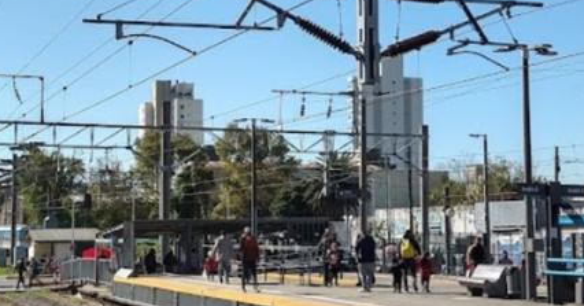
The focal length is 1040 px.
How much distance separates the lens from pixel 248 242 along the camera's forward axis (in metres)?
23.5

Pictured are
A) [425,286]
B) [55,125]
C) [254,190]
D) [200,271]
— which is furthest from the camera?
[254,190]

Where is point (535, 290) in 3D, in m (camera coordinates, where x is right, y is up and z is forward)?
(5.01, -2.83, 21.08)

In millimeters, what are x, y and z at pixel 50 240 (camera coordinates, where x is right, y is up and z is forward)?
(-15703, -5743, 68818)

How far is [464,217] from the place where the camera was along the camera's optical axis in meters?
68.7

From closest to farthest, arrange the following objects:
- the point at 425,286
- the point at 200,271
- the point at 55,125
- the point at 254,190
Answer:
1. the point at 425,286
2. the point at 55,125
3. the point at 200,271
4. the point at 254,190

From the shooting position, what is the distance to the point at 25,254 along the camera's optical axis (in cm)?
5600

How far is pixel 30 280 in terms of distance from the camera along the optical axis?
170ft

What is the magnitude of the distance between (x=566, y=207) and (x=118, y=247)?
23.4 m

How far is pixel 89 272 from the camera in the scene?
48176 millimetres

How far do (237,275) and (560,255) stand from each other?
1874 centimetres

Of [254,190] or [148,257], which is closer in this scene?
[148,257]

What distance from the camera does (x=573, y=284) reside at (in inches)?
788

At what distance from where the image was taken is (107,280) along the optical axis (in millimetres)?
44824

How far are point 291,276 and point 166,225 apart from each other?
635 cm

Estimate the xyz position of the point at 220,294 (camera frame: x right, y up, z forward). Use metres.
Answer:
(-1.64, -3.25, 23.98)

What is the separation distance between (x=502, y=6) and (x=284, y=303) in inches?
306

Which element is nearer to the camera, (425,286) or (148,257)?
(425,286)

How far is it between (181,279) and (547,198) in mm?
15566

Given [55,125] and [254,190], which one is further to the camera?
[254,190]

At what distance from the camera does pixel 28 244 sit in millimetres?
71131

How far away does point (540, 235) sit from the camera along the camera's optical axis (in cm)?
2039

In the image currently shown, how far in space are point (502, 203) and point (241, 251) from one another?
130 ft
